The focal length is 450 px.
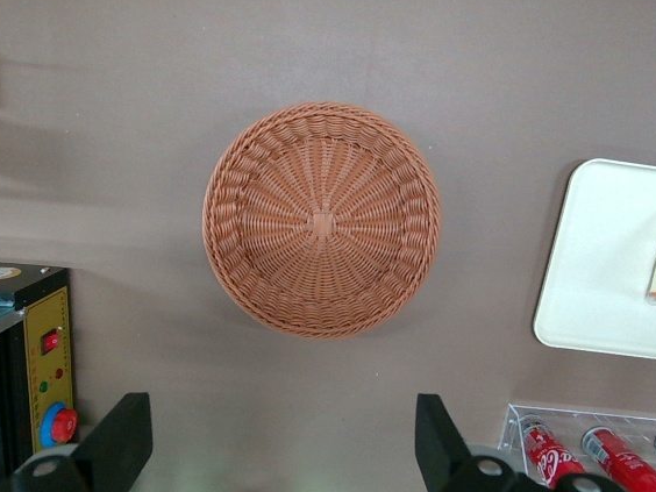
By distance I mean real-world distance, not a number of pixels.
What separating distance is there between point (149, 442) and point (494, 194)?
557mm

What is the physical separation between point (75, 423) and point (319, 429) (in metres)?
0.348

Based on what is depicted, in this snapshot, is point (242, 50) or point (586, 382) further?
point (586, 382)

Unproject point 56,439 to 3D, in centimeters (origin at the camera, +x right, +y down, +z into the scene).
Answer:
(-36.3, 25.8, 58.7)

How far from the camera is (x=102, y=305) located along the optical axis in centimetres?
63.2

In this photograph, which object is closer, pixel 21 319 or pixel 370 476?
pixel 21 319

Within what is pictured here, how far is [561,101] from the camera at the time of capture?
586mm

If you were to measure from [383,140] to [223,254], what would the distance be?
0.245 meters

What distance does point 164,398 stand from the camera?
2.178 feet

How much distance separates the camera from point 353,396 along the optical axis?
66.8 centimetres

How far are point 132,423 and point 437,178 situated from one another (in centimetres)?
53.4

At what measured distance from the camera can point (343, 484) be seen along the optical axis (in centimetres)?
69.9

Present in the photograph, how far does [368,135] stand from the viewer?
1.827 ft

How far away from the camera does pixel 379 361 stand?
656 mm

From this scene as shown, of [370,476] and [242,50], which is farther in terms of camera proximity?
[370,476]

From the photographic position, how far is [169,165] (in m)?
0.594

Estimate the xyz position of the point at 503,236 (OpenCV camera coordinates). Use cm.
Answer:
(24.0, -1.2, 62.1)
